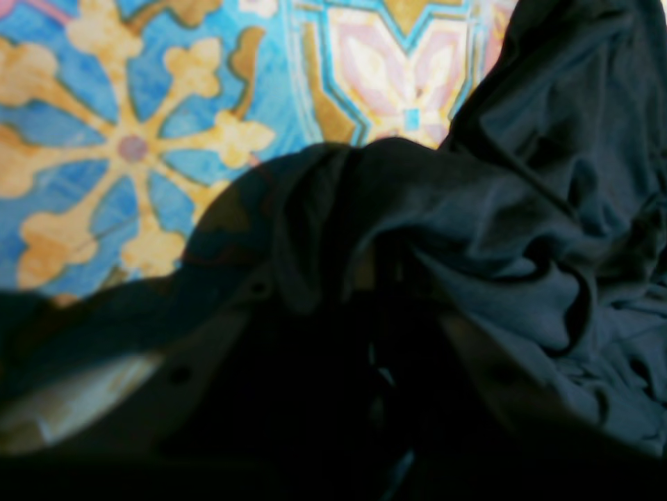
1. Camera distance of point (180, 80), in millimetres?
81
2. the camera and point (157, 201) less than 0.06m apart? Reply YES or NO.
NO
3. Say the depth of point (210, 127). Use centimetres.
8.6
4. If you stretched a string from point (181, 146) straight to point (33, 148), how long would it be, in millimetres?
25
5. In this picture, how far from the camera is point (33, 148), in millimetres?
70
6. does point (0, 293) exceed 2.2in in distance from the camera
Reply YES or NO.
YES
